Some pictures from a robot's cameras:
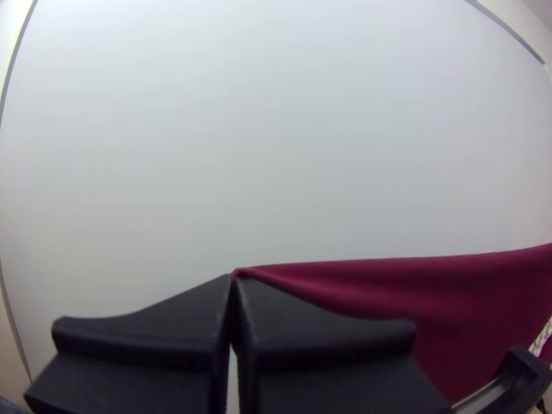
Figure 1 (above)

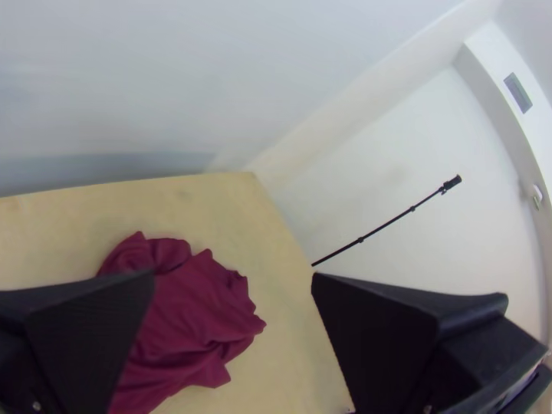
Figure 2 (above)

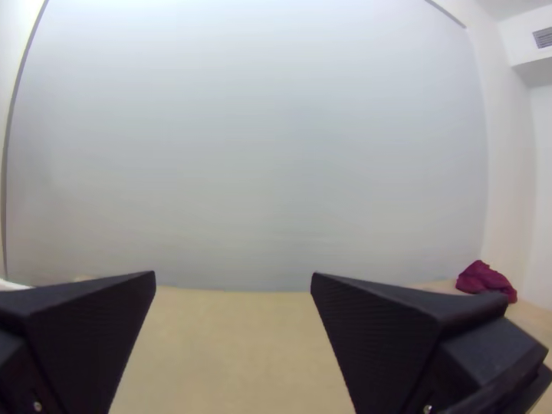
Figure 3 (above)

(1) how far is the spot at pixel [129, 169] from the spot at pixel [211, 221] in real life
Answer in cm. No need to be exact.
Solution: 24 centimetres
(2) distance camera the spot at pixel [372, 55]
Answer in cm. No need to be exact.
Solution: 73 centimetres
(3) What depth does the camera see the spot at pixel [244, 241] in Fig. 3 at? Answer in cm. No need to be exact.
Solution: 67 centimetres
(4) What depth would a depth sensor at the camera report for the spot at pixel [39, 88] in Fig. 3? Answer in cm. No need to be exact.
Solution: 47 centimetres
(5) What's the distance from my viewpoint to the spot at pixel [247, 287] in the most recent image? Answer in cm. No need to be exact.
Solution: 68 centimetres
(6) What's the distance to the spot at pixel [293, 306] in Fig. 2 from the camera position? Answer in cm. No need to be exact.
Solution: 54 centimetres
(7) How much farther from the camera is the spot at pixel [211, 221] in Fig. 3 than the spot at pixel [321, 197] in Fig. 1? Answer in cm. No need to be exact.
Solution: 20 centimetres
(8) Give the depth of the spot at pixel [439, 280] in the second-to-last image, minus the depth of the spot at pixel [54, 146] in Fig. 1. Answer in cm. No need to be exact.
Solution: 121 centimetres
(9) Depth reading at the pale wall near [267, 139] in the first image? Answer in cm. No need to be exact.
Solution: 42 centimetres
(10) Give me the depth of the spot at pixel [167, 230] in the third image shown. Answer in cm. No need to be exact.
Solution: 61 centimetres
